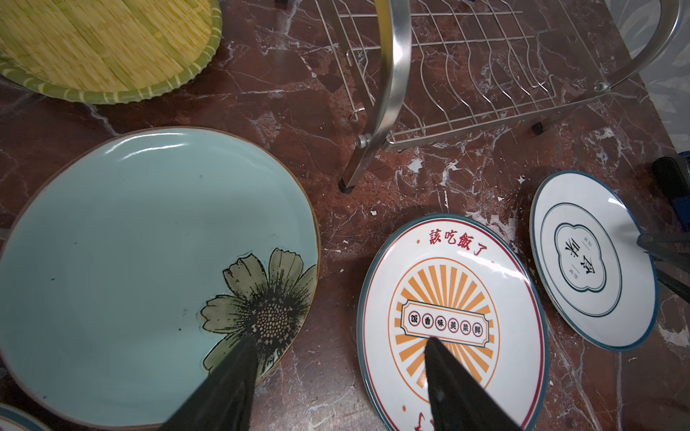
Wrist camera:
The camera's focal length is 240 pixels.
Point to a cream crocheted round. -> I don't see a cream crocheted round.
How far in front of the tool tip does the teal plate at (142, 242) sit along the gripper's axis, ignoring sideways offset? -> About 0.095 meters.
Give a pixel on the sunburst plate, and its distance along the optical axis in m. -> (447, 298), 0.243 meters
